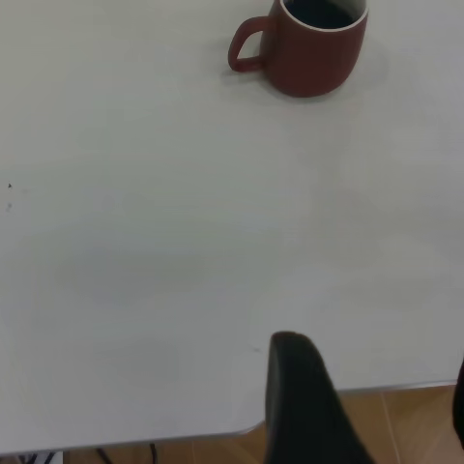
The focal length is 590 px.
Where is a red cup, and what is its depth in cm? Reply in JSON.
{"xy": [305, 60], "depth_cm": 53.3}
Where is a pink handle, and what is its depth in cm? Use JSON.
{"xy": [256, 24], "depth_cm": 54.2}
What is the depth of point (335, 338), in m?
0.480
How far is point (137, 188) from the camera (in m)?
0.541
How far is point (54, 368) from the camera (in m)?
0.472
